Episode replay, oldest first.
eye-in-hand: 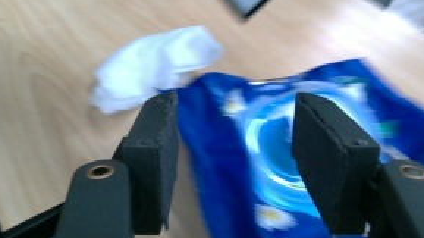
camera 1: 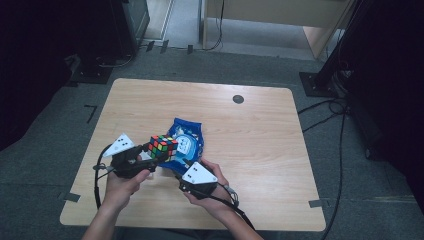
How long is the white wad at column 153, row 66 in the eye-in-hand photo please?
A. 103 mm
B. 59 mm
A
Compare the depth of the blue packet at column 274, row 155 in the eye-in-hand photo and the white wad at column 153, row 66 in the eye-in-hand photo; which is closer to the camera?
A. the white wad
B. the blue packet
B
